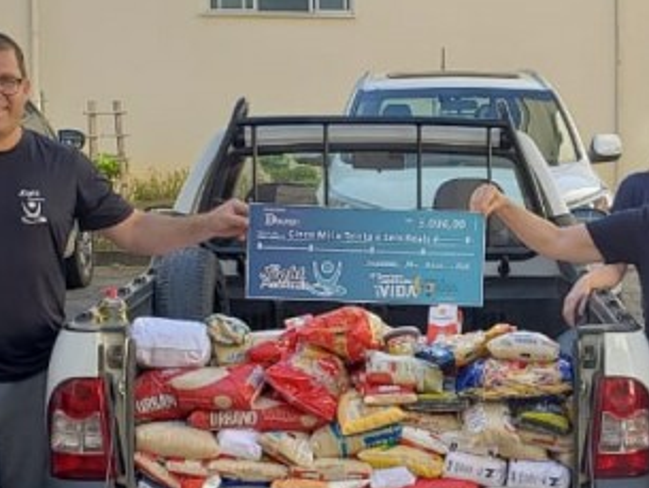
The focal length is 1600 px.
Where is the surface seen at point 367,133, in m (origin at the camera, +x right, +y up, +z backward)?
(0.16, 0.41, -5.98)

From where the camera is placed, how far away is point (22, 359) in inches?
178

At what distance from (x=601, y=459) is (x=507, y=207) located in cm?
88

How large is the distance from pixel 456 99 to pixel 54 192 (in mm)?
7644

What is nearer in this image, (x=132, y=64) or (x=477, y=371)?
(x=477, y=371)

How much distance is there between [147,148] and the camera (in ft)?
62.1

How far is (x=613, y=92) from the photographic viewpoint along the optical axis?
1869 centimetres

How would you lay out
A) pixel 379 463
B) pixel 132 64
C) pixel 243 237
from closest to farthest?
pixel 379 463, pixel 243 237, pixel 132 64

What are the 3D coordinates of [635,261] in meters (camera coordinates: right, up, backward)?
(0.89, -0.05, -4.52)

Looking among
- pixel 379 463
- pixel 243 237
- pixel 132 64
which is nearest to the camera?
pixel 379 463

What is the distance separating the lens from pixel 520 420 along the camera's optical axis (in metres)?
4.39

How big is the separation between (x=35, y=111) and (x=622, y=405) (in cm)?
972

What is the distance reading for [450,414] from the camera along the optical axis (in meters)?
4.51

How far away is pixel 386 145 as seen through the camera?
596 cm

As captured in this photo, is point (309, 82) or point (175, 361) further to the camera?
point (309, 82)

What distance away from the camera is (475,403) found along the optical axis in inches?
175

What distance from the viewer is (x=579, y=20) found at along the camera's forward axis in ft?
60.9

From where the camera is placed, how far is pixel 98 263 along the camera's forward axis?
1584cm

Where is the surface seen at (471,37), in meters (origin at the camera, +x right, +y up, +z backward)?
(1.72, 2.39, -18.66)

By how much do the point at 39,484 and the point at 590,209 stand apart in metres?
6.05

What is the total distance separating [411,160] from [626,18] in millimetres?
12077

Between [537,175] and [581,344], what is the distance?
176 cm
